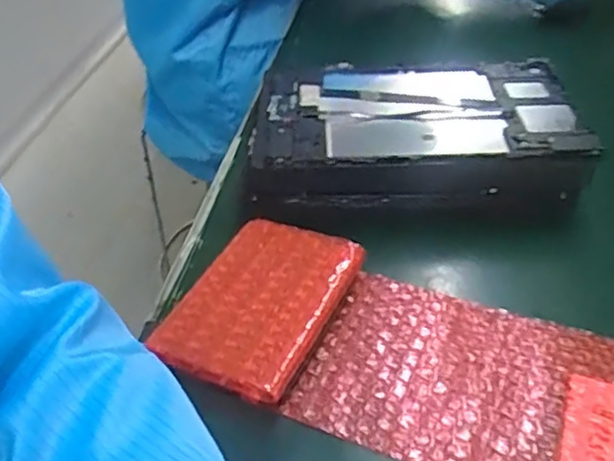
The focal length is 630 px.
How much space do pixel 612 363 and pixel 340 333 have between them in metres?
0.159

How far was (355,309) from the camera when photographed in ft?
1.325

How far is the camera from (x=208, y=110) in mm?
936

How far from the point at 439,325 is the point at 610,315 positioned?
0.161m

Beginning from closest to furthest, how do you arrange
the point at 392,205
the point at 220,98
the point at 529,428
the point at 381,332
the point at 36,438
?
the point at 36,438, the point at 529,428, the point at 381,332, the point at 392,205, the point at 220,98

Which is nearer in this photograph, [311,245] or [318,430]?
[318,430]

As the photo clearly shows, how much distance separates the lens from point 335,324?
39.6cm

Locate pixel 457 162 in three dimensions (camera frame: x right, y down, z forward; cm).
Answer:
(10.3, -4.7, 43.3)

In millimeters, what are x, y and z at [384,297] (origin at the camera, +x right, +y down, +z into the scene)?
(51, 43, 410)

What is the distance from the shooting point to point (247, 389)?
0.356 m

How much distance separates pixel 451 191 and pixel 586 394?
15.9 centimetres

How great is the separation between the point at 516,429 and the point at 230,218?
0.783 ft

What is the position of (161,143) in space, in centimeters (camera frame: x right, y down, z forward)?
(-24.0, -14.4, 104.2)

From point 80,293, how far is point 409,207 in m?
0.233

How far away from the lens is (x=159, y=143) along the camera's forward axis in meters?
1.045

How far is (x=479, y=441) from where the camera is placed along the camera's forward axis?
13.38 inches

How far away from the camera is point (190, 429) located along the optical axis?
293 mm

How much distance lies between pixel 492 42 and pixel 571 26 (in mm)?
104

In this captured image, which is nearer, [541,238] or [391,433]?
[391,433]

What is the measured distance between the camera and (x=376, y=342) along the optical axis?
15.15 inches

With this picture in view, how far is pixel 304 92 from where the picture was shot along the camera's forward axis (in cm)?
51.0

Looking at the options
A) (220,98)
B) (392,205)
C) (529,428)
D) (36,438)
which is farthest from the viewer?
(220,98)

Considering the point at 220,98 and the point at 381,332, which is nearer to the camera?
the point at 381,332
